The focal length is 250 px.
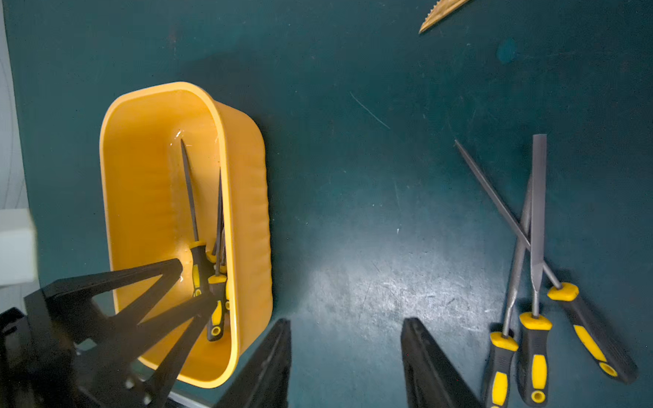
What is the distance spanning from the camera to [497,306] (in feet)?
0.616

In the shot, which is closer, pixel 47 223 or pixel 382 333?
pixel 382 333

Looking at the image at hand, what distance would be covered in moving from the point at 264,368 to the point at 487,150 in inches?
7.70

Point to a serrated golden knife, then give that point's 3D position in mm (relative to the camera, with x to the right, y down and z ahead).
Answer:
(459,1), at (101, -144, 182)

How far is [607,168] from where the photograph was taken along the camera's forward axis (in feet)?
0.518

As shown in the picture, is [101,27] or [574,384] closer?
[574,384]

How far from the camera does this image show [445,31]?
7.45 inches

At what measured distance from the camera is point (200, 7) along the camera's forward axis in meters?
0.278

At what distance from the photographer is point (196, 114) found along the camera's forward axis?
27.0 centimetres

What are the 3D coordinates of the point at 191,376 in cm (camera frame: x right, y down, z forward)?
(-12.0, 14.4, 23.0)

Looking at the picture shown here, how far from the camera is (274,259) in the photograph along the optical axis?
0.860 ft

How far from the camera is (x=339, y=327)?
0.786ft

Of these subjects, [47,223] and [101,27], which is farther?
[47,223]

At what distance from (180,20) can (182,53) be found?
3.5cm

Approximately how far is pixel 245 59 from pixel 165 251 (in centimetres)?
22.4

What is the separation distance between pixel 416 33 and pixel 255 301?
25.7cm

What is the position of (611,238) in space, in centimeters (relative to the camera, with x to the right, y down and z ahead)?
(19.0, 2.1, 16.0)

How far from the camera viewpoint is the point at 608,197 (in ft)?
0.521

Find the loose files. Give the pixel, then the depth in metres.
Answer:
(538,208), 0.171 metres
